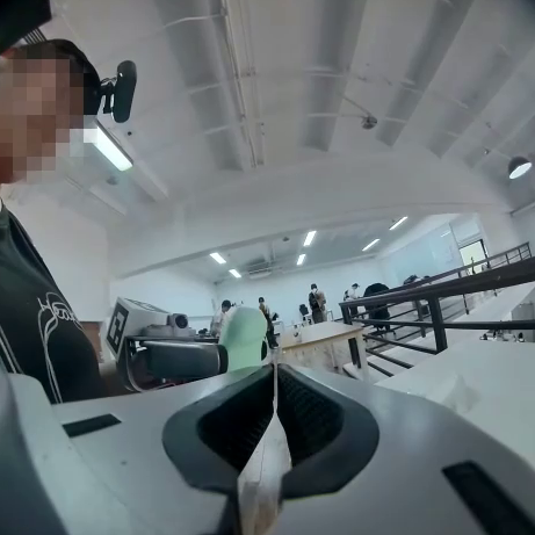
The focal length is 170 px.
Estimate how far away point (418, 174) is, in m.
2.669
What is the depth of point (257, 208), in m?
2.549
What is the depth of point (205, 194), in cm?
258.7
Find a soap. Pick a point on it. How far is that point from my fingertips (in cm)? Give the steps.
Where the fingertips would meet: at (266, 363), depth ~ 10.7 cm
Soap: at (245, 333), depth ~ 13.2 cm
Ahead = object depth - fingertip depth = 13.2 - 10.7 = 2.5 cm
Right of the fingertips ~ -1.8 cm
Down from the fingertips ~ -1.2 cm
Total distance = sqrt(ahead**2 + right**2 + down**2) = sqrt(2.5**2 + (-1.8)**2 + (-1.2)**2) = 3.3 cm
